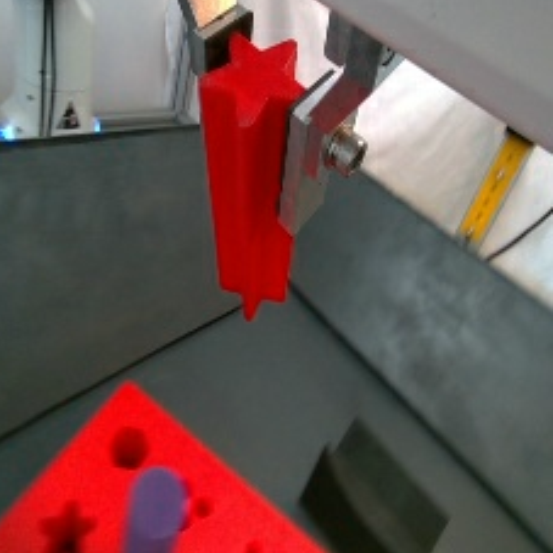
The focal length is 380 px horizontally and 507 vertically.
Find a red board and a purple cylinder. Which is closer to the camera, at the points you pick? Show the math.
Red board: pixel (79, 503), depth: about 30.2 cm
Purple cylinder: pixel (157, 498), depth: about 21.9 cm
Depths: 21.9 < 30.2
Closer: purple cylinder
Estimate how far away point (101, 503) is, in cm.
30.6
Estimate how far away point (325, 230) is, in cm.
66.6
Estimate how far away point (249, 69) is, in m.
0.123
